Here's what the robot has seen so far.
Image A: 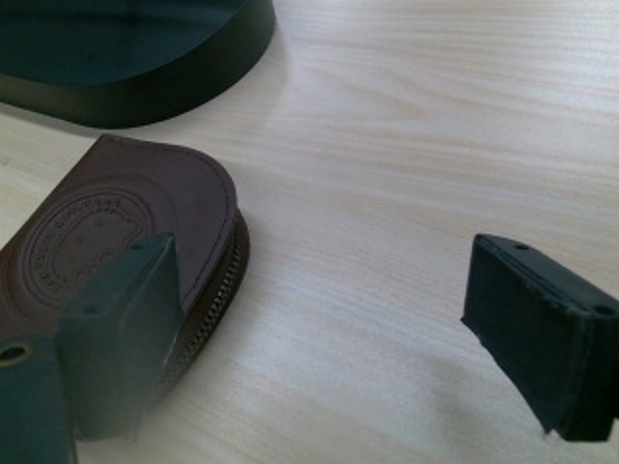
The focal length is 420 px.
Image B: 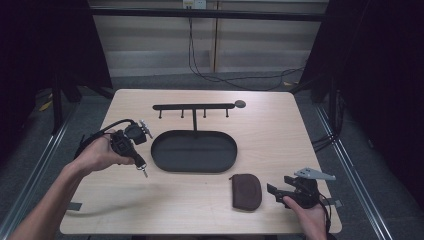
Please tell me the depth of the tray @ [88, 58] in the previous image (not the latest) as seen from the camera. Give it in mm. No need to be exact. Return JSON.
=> {"value_mm": 264}
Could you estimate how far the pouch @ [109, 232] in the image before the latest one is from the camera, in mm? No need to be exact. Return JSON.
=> {"value_mm": 146}
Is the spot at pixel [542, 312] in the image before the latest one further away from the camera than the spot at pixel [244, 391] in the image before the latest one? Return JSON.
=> {"value": false}
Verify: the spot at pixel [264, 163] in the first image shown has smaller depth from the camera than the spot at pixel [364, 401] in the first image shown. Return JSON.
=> {"value": false}
